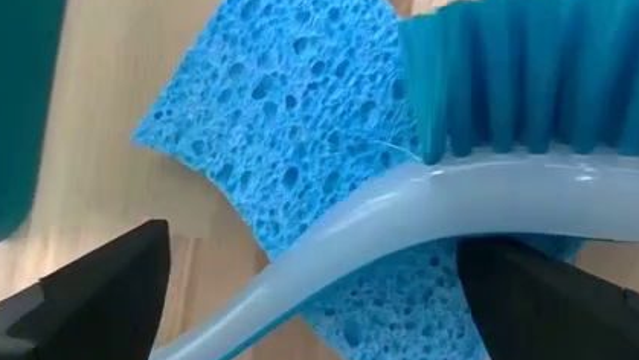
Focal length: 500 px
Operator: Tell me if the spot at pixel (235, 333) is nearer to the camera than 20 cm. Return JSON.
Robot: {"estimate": true}
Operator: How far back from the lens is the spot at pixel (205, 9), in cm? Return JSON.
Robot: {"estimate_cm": 14.9}
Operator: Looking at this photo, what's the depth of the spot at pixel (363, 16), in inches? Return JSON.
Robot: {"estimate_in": 4.4}
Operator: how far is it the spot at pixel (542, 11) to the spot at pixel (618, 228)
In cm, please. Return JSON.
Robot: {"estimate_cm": 3.9}
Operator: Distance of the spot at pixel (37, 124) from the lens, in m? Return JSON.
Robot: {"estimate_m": 0.154}
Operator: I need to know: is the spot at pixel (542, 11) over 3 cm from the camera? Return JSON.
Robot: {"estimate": true}
